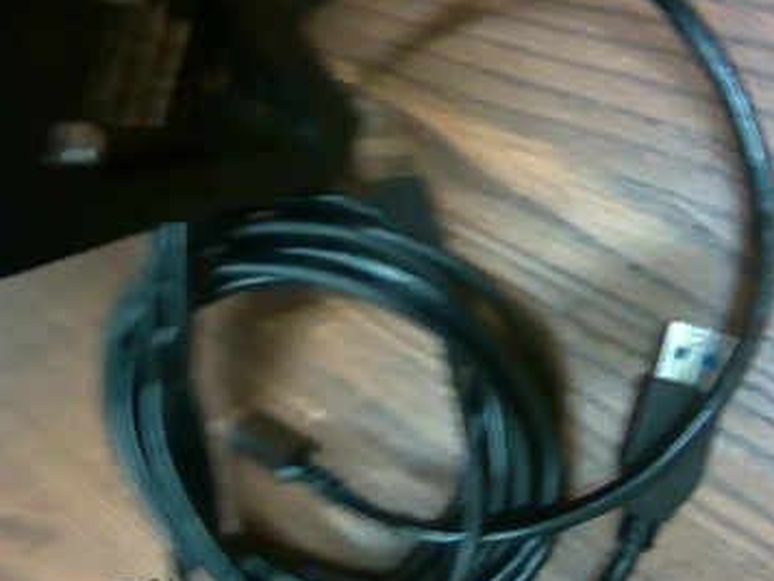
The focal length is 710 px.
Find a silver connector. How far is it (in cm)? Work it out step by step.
Pixel: (694, 351)
Edges: (686, 383), (702, 327)
Apparent size = sqrt((702 - 686)^2 + (383 - 327)^2) = 58 px
Actual size: about 1.3 cm
Distance from the camera = focal length * actual size / apparent size = 710 * 1.3 / 58 = 15.9 cm
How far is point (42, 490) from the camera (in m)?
0.226
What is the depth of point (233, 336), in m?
0.197
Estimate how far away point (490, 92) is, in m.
0.168
